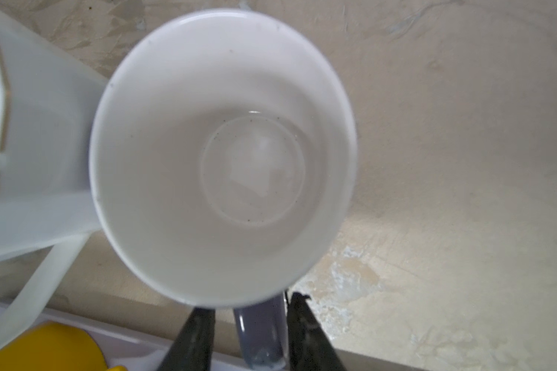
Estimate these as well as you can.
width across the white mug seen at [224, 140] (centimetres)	8.4
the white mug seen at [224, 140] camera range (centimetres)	16.7
